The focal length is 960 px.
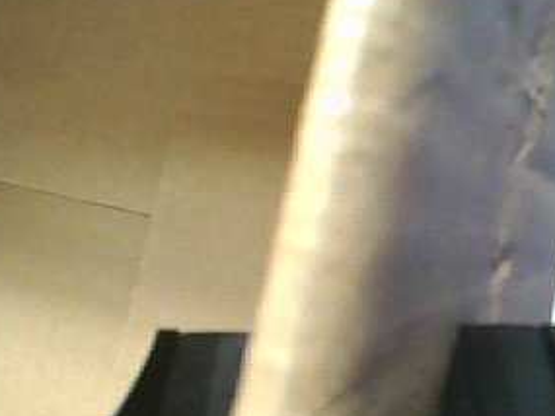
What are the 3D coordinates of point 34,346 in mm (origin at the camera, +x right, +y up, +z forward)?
(-86, -49, 355)

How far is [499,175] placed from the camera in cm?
11.7

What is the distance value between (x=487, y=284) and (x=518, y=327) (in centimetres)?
1.5

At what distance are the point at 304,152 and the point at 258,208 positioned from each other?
0.254 m

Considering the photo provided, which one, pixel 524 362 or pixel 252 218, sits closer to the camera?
pixel 524 362

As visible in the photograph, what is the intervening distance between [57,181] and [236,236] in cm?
7.4

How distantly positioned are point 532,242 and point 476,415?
59mm

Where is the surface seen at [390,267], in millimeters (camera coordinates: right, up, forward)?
(10, -5, 81)

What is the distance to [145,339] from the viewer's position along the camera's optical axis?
0.341m

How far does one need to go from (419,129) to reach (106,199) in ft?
0.923

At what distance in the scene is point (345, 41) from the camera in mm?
77

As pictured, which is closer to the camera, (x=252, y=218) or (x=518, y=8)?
(x=518, y=8)

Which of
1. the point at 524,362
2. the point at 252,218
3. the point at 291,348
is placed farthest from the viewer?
the point at 252,218

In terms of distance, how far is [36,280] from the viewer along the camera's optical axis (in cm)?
36.1

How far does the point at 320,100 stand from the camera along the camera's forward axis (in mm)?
77

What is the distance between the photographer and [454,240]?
0.100m

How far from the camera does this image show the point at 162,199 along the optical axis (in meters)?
0.345

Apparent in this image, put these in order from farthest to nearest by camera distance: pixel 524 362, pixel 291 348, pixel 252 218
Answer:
pixel 252 218 → pixel 524 362 → pixel 291 348

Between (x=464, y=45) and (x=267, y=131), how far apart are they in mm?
243

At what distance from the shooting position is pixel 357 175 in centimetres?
7.7

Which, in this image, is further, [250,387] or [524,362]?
[524,362]

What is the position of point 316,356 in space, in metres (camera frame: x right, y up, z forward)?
(0.003, -0.012, 0.075)

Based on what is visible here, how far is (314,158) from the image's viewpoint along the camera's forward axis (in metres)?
0.077
